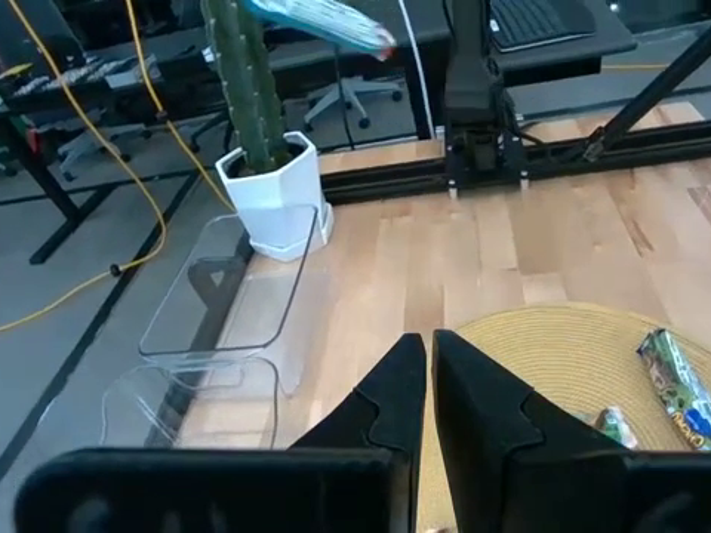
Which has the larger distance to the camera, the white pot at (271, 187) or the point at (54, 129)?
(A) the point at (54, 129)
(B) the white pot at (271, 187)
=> A
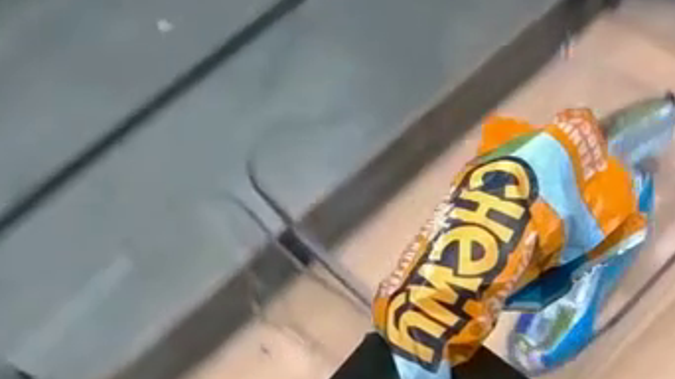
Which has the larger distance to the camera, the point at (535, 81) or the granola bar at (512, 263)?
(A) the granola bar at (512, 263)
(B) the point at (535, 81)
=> B
